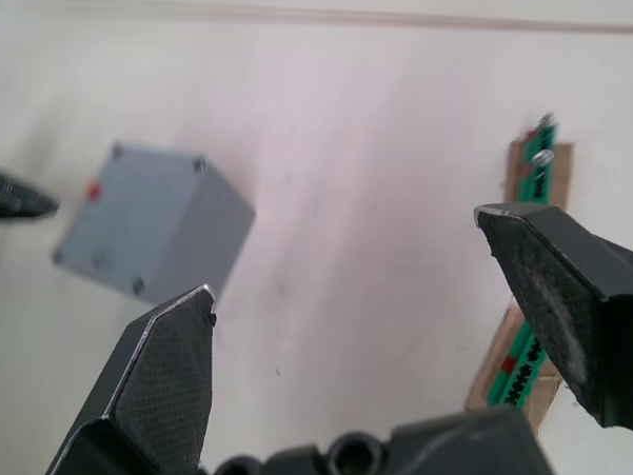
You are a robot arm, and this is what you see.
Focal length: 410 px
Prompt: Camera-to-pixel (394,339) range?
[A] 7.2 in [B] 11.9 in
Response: [A]

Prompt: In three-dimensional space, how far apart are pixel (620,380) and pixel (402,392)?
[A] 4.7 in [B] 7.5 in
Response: [A]

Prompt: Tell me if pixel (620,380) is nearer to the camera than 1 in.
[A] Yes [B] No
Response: [B]

